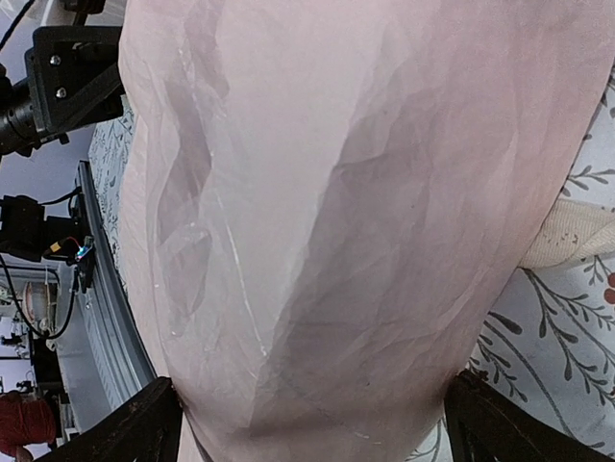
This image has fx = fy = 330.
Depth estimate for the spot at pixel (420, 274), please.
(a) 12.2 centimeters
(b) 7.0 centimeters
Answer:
b
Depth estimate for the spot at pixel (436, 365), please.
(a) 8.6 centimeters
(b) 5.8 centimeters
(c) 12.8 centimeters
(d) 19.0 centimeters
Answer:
a
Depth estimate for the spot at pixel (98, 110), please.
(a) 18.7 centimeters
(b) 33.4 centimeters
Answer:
a
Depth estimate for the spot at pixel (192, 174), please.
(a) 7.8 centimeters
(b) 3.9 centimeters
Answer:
a
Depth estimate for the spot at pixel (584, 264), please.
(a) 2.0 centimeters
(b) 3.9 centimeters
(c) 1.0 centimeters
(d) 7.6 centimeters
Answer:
d
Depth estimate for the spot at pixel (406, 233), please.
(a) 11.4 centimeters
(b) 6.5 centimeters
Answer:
b
